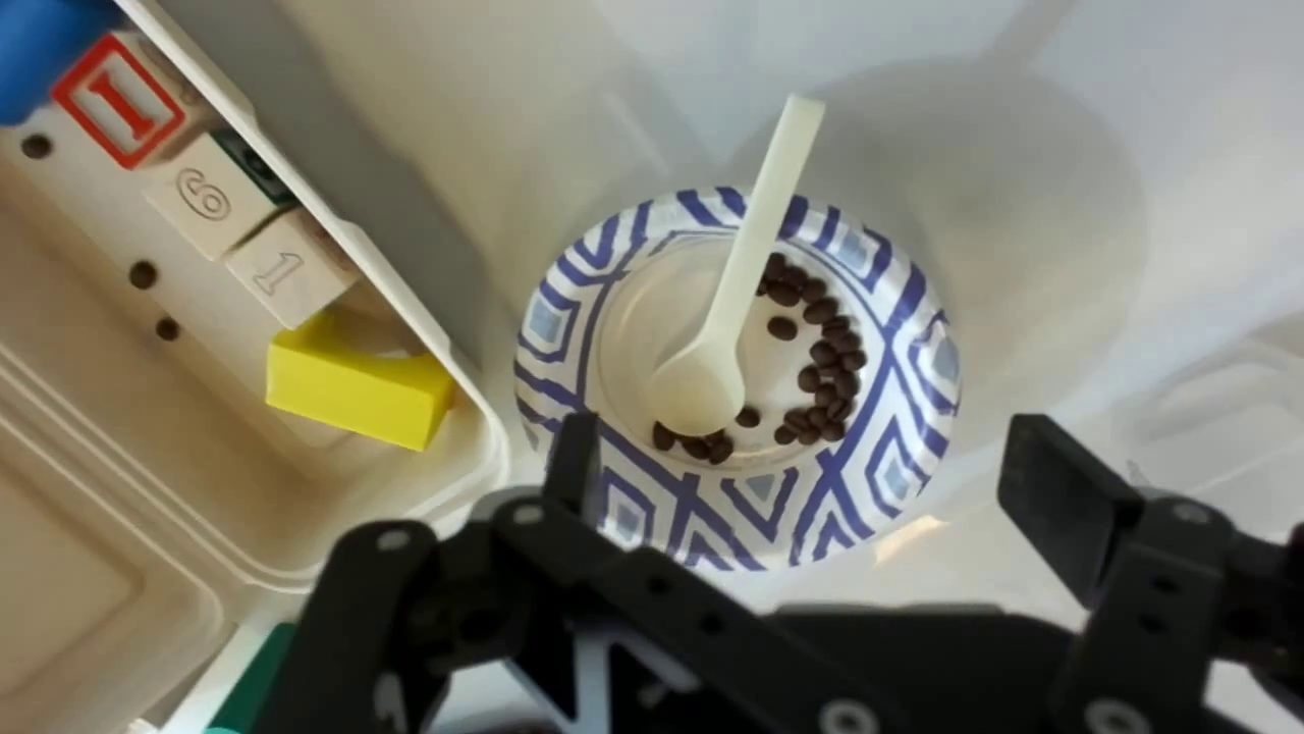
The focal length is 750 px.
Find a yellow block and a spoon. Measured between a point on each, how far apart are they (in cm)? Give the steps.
Yellow block: pixel (378, 396), depth ~ 27.2 cm
Spoon: pixel (695, 390), depth ~ 29.2 cm
Difference in the image plane ~ 11.6 cm
Depth difference = 29.2 - 27.2 = 2.0 cm
Distance = sqrt(difference in the image plane**2 + depth difference**2) = sqrt(11.6**2 + 2.0**2) = 11.8 cm
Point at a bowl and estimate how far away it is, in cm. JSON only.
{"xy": [762, 511], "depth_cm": 28.9}
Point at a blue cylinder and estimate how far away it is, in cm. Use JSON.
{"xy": [47, 32], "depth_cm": 23.1}
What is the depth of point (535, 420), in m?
0.27
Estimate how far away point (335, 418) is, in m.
0.28
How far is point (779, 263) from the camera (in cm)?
26.0
